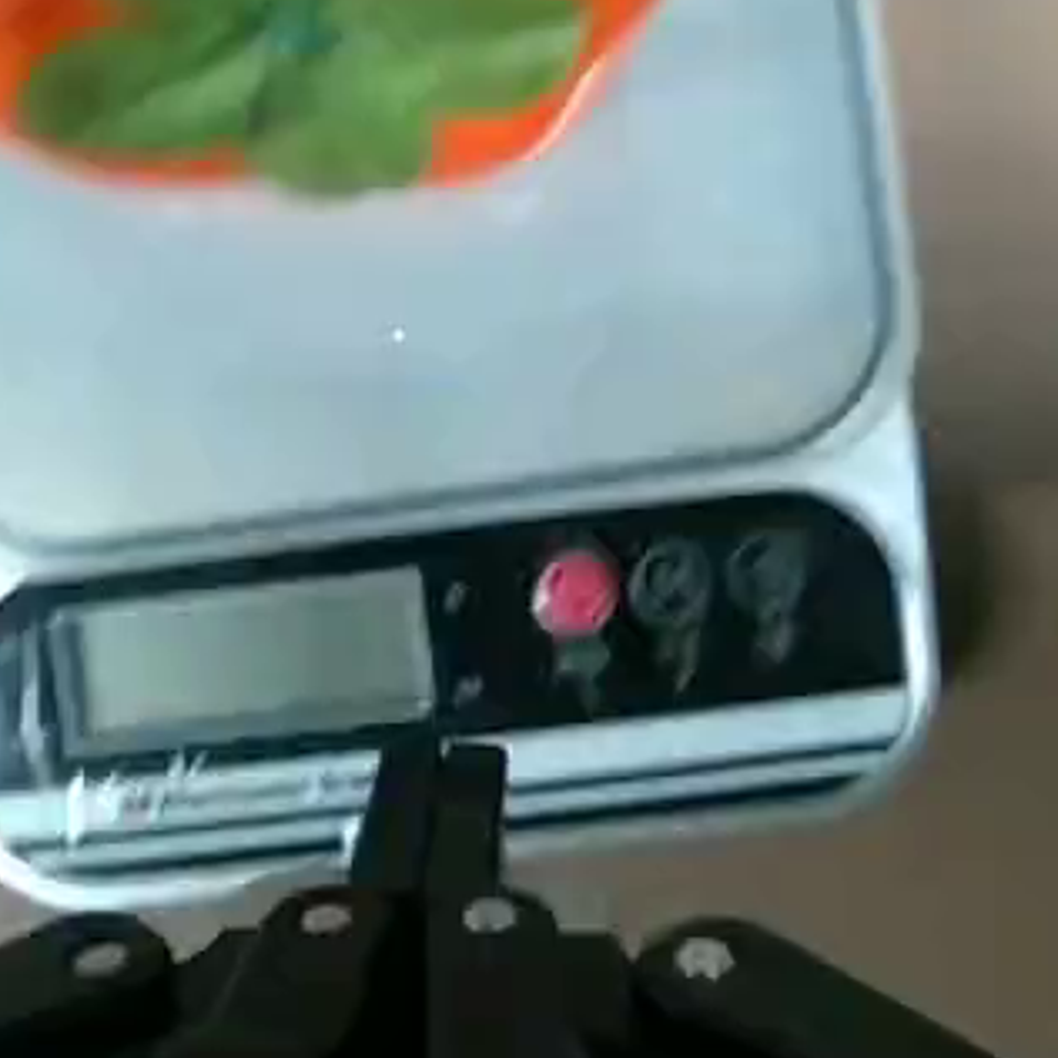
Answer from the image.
> How wide is the red button where the fingers would close on it in m?
around 0.013 m
> distance from camera to the red button in m?
around 0.197 m
